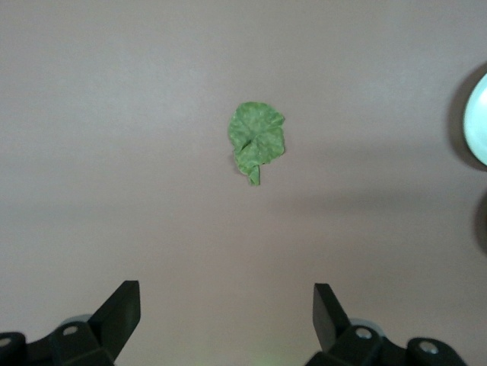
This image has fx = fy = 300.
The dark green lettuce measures 0.106 meters across.
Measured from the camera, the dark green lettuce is 0.529 meters away.
